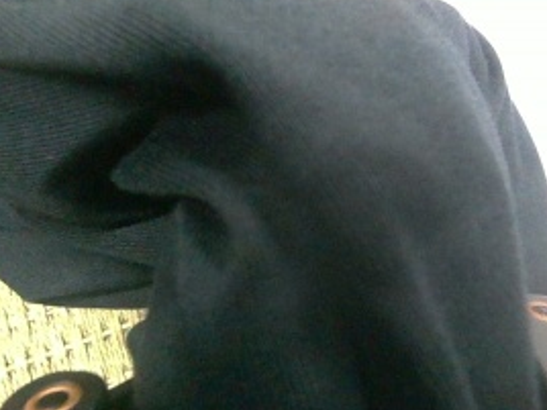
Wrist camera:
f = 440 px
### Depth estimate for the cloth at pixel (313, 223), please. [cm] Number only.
5.8

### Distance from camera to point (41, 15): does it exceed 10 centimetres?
no

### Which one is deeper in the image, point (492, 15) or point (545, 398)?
point (492, 15)

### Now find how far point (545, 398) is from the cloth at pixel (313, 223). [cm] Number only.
4.2

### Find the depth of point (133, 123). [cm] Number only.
6.9

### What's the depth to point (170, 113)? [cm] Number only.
6.8

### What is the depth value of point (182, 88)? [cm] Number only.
6.4

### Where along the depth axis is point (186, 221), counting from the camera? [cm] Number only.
6.8

